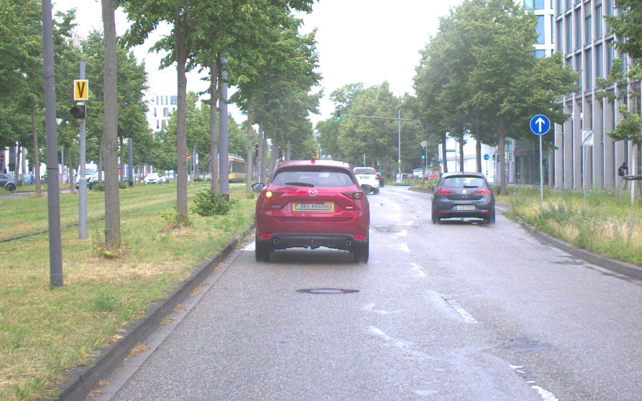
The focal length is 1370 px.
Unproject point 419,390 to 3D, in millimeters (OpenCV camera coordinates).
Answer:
(679, 1305, 9462)

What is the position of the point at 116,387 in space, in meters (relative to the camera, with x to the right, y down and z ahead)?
(-1.42, 1.29, 9.52)

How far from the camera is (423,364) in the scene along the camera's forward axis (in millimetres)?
10752

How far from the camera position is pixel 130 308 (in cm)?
1280

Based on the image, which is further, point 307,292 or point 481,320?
point 307,292

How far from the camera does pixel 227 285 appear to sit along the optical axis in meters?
18.1

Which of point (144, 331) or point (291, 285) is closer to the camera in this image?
point (144, 331)

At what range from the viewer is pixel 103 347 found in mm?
10214

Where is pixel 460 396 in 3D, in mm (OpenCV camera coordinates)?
(931, 1299, 9148)

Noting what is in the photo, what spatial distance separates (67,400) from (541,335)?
5.75 m

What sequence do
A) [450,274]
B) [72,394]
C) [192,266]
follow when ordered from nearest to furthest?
[72,394], [192,266], [450,274]

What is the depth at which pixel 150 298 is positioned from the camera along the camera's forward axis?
14022 millimetres

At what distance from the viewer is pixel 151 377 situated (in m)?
9.99

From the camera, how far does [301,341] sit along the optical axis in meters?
12.3

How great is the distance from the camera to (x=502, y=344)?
474 inches

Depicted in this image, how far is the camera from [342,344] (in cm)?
1196

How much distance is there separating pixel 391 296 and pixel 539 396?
7266mm

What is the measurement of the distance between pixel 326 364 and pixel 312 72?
48.3 metres

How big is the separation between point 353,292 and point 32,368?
8201 mm

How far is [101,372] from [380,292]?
818 centimetres

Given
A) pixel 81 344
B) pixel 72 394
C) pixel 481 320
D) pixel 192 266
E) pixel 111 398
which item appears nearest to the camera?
pixel 72 394

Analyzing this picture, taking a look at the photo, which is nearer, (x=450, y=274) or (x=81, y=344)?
(x=81, y=344)

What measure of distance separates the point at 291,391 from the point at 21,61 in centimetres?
5040
